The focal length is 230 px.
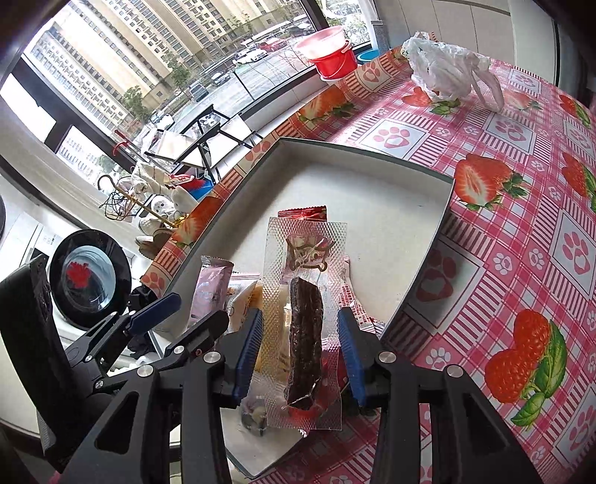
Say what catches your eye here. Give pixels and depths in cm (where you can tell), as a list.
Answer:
- crumpled white plastic bag (443, 67)
- red strawberry-and-paw cloth (522, 260)
- dark brown bar (305, 335): 12.1 cm

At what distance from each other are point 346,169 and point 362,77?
21.1 centimetres

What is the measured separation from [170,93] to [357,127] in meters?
3.291

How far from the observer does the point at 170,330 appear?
9.15 inches

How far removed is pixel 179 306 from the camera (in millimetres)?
190

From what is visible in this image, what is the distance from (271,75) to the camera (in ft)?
4.860

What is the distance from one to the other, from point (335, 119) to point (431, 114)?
0.137 m

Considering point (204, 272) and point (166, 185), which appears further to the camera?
point (166, 185)

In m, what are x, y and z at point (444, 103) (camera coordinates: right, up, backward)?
(0.203, 0.213, -0.223)

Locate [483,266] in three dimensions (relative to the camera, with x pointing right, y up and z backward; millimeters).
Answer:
(144, -9, -139)

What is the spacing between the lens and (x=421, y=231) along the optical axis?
17.3 cm

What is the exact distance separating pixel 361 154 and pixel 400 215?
0.223ft

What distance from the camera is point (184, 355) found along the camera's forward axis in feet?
0.343

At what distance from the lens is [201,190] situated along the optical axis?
4.281 feet

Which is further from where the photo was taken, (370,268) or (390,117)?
(390,117)

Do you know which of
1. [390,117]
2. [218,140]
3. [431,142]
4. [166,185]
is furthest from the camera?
[218,140]

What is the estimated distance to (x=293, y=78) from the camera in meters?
1.311

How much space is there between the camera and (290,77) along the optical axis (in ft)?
4.352
